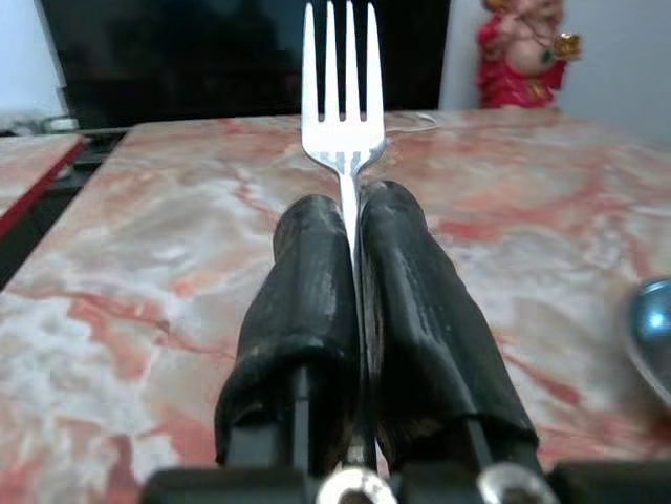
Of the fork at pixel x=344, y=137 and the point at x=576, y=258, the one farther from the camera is the point at x=576, y=258.
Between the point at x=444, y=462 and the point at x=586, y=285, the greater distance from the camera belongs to the point at x=586, y=285.
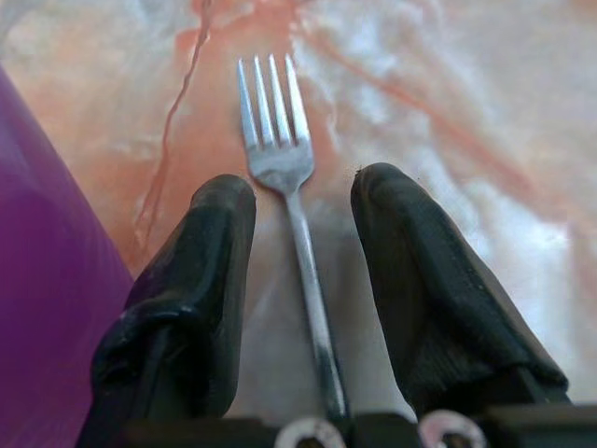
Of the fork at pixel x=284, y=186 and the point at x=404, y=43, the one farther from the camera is the point at x=404, y=43.
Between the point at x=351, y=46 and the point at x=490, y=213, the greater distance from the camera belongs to the point at x=351, y=46.
